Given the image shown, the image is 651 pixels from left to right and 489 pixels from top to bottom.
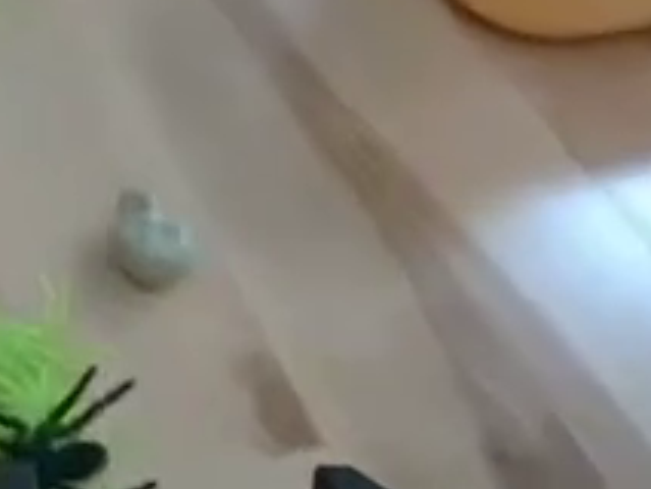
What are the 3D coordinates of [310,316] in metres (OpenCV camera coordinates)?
(-0.003, 0.013, 0.189)

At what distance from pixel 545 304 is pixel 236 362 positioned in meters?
0.065

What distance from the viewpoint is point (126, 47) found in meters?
0.230

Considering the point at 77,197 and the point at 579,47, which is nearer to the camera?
the point at 77,197

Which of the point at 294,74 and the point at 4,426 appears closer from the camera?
the point at 4,426

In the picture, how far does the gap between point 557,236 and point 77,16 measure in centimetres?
11.8

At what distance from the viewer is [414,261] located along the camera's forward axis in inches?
8.08

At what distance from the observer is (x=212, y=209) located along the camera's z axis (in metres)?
0.201

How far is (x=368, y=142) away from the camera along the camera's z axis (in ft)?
0.745

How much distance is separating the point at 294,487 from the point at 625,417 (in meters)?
0.064

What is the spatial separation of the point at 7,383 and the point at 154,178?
61mm

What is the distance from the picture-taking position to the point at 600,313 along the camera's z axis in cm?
20.8

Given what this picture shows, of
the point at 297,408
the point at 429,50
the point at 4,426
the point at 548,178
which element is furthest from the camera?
the point at 429,50

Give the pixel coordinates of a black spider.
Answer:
[47, 444]

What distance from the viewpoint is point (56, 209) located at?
19.1 cm

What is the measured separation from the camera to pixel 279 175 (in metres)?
0.213

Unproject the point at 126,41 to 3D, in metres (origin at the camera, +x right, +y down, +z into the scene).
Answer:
(-0.046, -0.047, 0.232)

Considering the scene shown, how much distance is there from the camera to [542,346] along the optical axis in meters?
0.198
